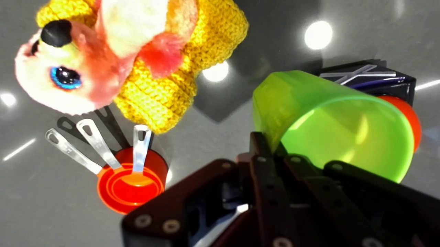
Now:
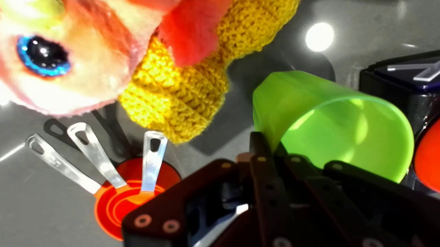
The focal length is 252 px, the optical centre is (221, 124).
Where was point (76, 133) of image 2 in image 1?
[83, 127]
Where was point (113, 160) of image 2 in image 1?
[111, 148]
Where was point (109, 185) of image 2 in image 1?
[108, 167]
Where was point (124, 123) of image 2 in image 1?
[119, 119]
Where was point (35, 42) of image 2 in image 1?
[60, 69]
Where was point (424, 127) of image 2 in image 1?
hidden
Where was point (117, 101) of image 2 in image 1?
[112, 103]
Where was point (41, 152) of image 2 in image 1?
[56, 142]
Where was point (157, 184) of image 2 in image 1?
[145, 166]
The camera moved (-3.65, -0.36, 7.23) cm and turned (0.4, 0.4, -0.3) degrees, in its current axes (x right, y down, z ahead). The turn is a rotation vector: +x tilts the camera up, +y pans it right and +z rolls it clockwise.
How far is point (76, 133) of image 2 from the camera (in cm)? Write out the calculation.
Same point in image 1: (83, 127)
Lens distortion: small
Without the rotation = (83, 127) rotated by (-0.4, -0.4, 0.3) degrees = (81, 128)
Disparity in x = 81 - 76 = 5 px, too small to triangulate
Estimated depth ≈ 21.5 cm
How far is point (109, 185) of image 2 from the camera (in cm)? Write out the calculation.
Same point in image 1: (108, 167)
Lens distortion: small
Without the rotation = (108, 167) rotated by (-0.4, -0.4, 0.3) degrees = (106, 168)
Disparity in y = 168 - 185 = -17 px
Pixels from centre = 168 - 124 = 44 px
Depth = (focal length · move down - pixels from centre · move ahead) / disparity = (252 · (-0.36) - 44 · 7.23) / (-17) = (-90.72 - 318.12) / (-17) = -408.84 / (-17) = 24.0 cm
